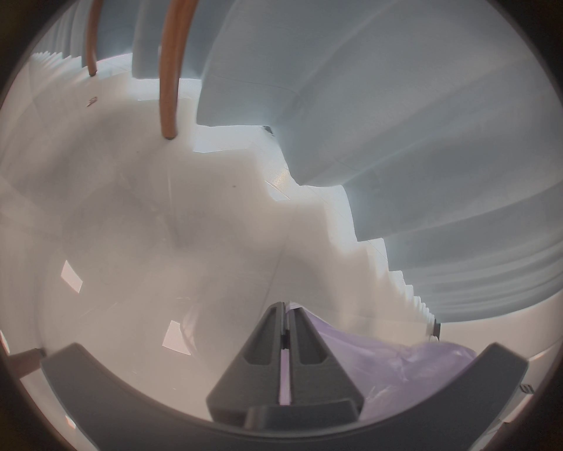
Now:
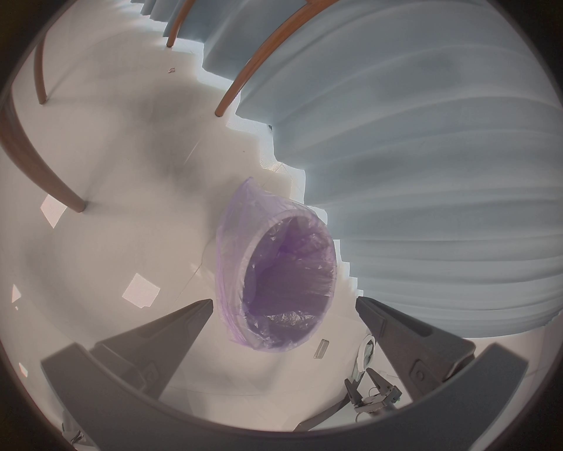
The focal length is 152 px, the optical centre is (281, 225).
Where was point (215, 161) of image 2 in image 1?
[181, 228]
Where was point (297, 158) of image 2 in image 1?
[336, 171]
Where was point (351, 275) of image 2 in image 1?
[414, 295]
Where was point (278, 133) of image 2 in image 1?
[285, 136]
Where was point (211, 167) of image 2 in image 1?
[177, 243]
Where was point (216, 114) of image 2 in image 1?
[166, 135]
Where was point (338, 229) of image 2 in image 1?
[403, 255]
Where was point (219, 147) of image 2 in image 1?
[182, 196]
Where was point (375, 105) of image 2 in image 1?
out of view
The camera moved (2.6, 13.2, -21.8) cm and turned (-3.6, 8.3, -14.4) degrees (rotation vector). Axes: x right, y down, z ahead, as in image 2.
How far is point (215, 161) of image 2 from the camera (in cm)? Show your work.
Same point in image 1: (181, 228)
Lens distortion: too large to triangulate
Depth ~ 37.8 cm
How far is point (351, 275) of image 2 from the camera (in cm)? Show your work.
Same point in image 1: (414, 295)
Lens distortion: too large to triangulate
Depth ~ 87.5 cm
